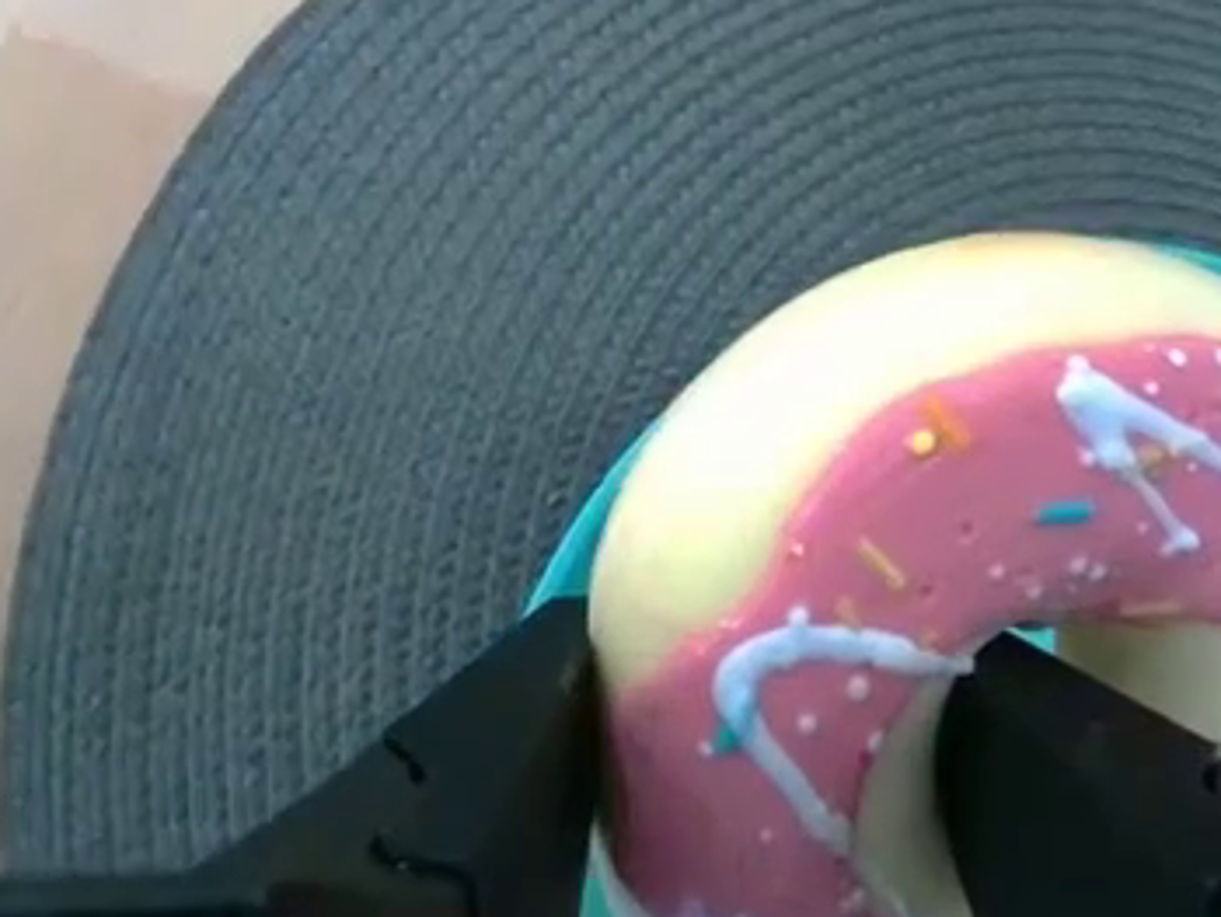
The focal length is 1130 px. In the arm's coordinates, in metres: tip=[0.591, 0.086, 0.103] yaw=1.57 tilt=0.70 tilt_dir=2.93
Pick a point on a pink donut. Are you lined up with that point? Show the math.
Pink donut: pixel (1079, 604)
Going straight down, the gripper lands at: (777, 654)
Gap right in the image ≈ 0.017 m
Gap up in the image ≈ 0.000 m
Image right, in the arm's axes = (cos(yaw), sin(yaw)) = (cos(1.57), sin(1.57)) = (0.001, 1.000)
Image up, in the arm's axes = (-sin(yaw), cos(yaw)) = (-1.000, 0.001)
Move = gap right × image right + gap up × image up = 0.017 × (0.001, 1.000) + 0.000 × (-1.000, 0.001) = (0.000, 0.017) m
Goal = tip + move = (0.591, 0.086) + (0.000, 0.017) = (0.591, 0.103) m
Length of the move = √(0.000² + 0.017²) = 0.017 m
Lined up (within 0.02 m)? 0.017 < 0.02, so yes
